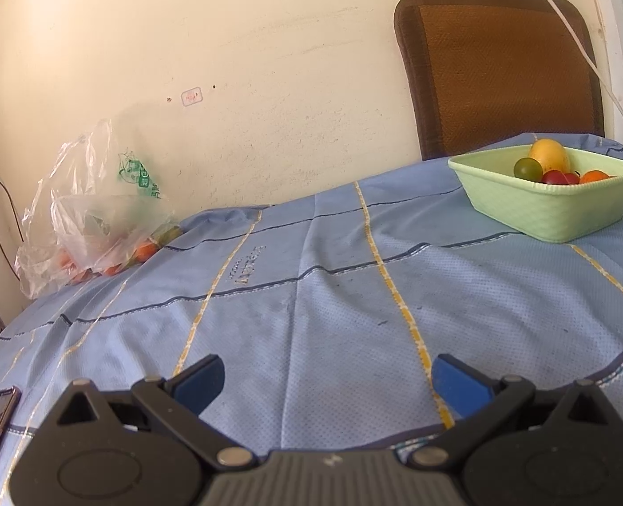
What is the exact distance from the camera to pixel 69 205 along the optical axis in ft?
1.14

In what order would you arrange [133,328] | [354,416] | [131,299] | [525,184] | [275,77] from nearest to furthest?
[354,416] → [525,184] → [133,328] → [131,299] → [275,77]

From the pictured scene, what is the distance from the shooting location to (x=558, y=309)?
0.15m

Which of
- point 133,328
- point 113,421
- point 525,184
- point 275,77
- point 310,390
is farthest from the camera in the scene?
point 275,77

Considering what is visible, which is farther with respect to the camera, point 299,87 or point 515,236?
point 299,87

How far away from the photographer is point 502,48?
36.4 cm

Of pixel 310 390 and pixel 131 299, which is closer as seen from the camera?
pixel 310 390

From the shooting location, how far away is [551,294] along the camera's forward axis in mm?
163

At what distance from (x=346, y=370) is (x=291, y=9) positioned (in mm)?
476

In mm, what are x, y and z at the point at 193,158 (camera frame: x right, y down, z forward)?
(-189, -153, 492)

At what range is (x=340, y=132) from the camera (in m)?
0.47

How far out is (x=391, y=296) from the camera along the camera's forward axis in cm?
21.6

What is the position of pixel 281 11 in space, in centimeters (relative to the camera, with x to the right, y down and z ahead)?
(-4.9, -35.4, 38.7)

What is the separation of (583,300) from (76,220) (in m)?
0.53

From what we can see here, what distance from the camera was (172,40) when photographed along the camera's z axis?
0.40 m

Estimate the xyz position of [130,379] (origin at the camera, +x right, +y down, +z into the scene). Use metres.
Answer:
(-0.133, 0.088, 0.201)

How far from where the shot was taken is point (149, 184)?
1.608ft

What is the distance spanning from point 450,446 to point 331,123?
0.47 meters

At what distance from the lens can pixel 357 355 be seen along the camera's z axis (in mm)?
174

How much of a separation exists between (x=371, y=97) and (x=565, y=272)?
368 millimetres

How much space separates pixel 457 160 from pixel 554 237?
147mm

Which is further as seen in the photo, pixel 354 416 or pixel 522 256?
pixel 522 256

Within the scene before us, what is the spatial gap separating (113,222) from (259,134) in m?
0.25
